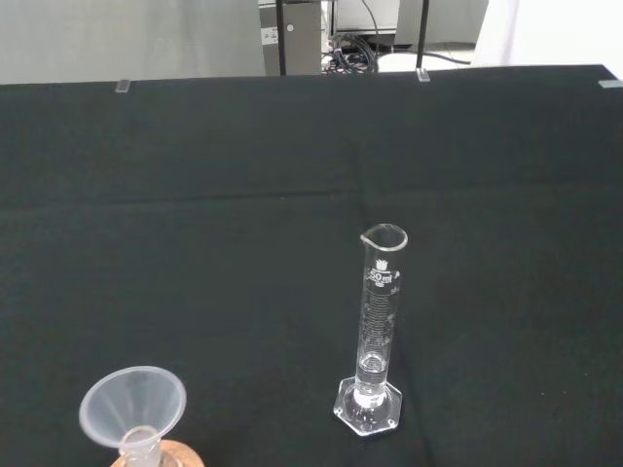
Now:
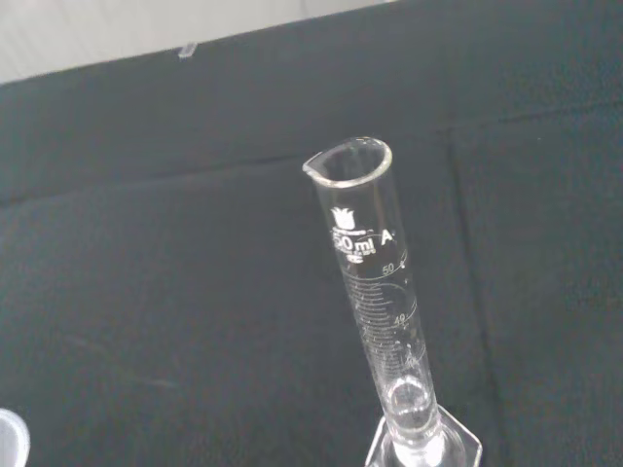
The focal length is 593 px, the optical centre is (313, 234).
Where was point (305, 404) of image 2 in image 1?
[286, 375]
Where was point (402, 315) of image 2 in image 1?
[391, 315]
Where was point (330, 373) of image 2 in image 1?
[300, 355]
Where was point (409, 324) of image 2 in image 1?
[392, 320]
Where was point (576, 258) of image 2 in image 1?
[446, 286]
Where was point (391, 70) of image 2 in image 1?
[309, 135]
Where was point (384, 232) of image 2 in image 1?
[397, 272]
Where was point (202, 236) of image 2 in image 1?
[180, 254]
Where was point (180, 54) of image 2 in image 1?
[116, 89]
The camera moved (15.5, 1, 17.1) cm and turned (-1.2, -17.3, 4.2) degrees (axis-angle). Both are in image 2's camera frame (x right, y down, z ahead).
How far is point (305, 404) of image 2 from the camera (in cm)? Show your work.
Same point in image 1: (286, 375)
Lens distortion: small
Without the rotation = (286, 375) rotated by (1.2, 17.3, -4.2) degrees = (479, 361)
Shift in x = 479 − 305 = 174 px
Pixels from centre = 479 − 313 = 166 px
Depth = (focal length × move right − pixels from centre × move ahead) ÷ shift = (593 × 15.5 − 166 × 17.1) ÷ 174 = (9191.5 − 2838.6) ÷ 174 = 6352.9 ÷ 174 = 36.5 cm
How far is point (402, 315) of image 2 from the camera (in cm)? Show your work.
Same point in image 1: (391, 315)
Lens distortion: small
Without the rotation = (391, 315) rotated by (1.2, 17.3, -4.2) degrees = (592, 296)
Shift in x = 592 − 402 = 190 px
Pixels from centre = 592 − 313 = 279 px
Depth = (focal length × move right − pixels from centre × move ahead) ÷ shift = (593 × 15.5 − 279 × 17.1) ÷ 190 = (9191.5 − 4770.9) ÷ 190 = 4420.6 ÷ 190 = 23.3 cm
